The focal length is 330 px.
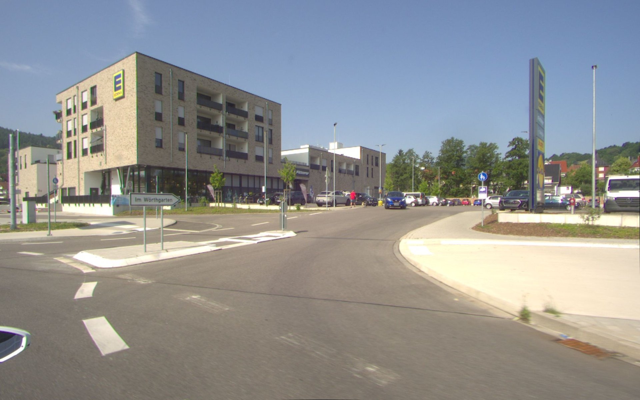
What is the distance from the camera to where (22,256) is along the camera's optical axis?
10861 millimetres

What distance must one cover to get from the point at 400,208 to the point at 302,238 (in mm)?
19636

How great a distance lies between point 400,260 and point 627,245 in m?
8.20

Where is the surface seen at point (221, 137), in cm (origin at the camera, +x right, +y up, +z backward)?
(-1410, 943, -4675)

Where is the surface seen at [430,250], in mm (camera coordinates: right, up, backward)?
(3664, -1435, -10943)

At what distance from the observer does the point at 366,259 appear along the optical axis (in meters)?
9.62

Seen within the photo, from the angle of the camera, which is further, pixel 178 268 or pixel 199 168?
pixel 199 168

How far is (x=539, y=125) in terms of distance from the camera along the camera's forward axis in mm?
17369

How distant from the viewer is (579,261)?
826cm

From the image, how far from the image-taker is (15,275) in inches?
305

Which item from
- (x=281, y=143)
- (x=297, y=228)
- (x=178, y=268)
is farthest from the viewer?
(x=281, y=143)

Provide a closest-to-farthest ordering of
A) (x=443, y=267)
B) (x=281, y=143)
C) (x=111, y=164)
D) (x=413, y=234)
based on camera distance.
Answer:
(x=443, y=267) → (x=413, y=234) → (x=111, y=164) → (x=281, y=143)

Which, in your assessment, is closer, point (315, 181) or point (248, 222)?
point (248, 222)

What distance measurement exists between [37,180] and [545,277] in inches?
2938

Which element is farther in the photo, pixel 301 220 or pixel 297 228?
pixel 301 220

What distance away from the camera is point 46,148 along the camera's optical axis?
60636 mm

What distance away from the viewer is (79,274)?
7.94m

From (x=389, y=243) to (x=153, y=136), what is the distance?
115 feet

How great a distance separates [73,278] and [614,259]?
1330 centimetres

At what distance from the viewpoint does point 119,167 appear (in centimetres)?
4041

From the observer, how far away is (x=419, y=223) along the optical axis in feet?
65.9

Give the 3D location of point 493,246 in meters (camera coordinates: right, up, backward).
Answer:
(5.84, -1.31, -11.07)

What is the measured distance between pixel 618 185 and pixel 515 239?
13290 mm
